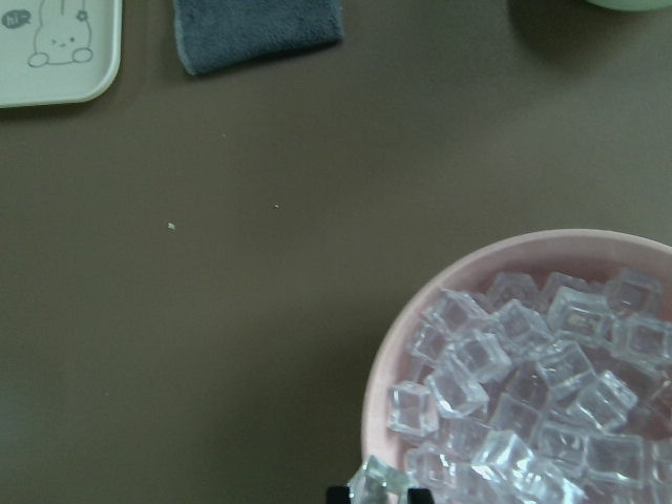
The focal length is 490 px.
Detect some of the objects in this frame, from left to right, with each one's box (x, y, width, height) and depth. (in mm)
- white bunny tray: [0, 0, 122, 107]; 398 mm
- gray cloth: [173, 0, 170, 75]; 359 mm
- pink bowl: [361, 229, 311, 239]; 244 mm

